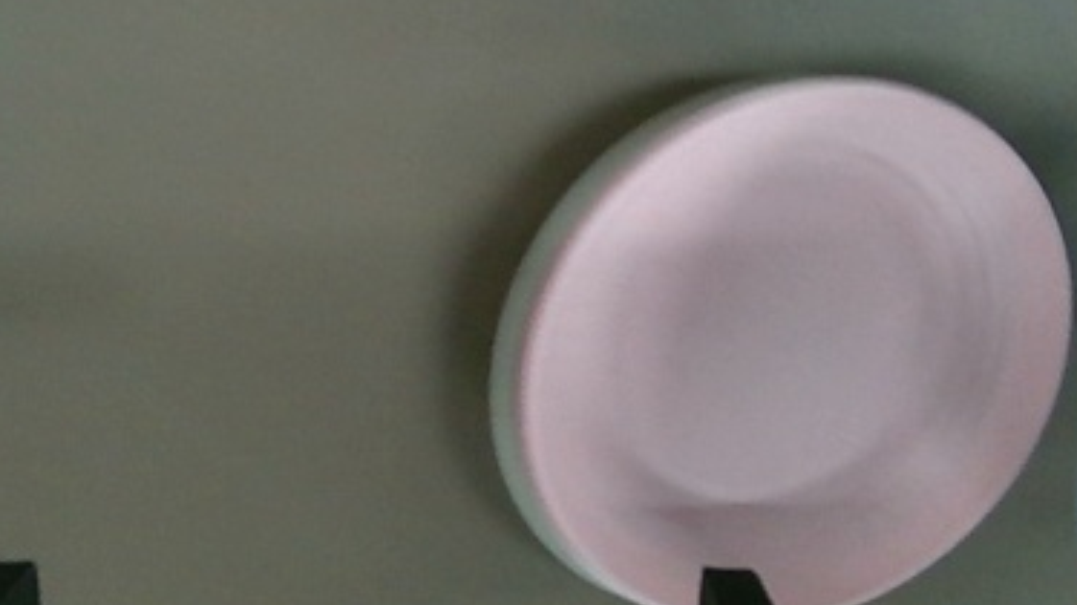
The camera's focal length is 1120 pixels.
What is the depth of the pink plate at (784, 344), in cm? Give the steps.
Real size ≈ 20.1 cm
Edge pixels: (496, 348), (1064, 348)
Size in pixels = 1064 − 496 = 568 px
Distance = focal length × real size / size in pixels = 1120 × 20.1 / 568 = 39.6 cm
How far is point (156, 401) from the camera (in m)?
0.36
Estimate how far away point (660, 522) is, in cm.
39.2
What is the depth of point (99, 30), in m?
0.33
